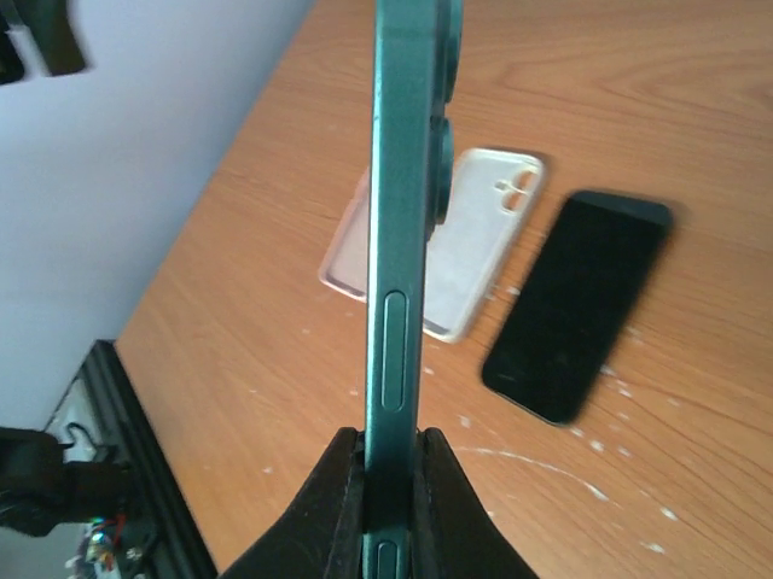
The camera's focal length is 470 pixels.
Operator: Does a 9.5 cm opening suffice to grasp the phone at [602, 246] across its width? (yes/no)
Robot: yes
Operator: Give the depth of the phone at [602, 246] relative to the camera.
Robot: 29.4 cm
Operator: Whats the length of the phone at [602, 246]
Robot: 14.6 cm
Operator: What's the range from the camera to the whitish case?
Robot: 36.7 cm
